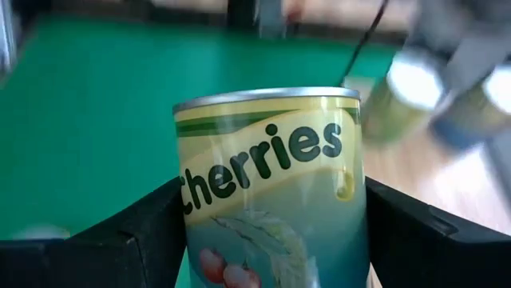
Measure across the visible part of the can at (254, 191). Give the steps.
Actual size ≈ 5.7 cm
Endpoints: (182, 197), (364, 184)
Size in the image = √((364 - 182)² + (197 - 184)²) = 182 px
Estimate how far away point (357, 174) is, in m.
0.079
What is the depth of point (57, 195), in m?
0.308
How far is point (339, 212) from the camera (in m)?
0.072
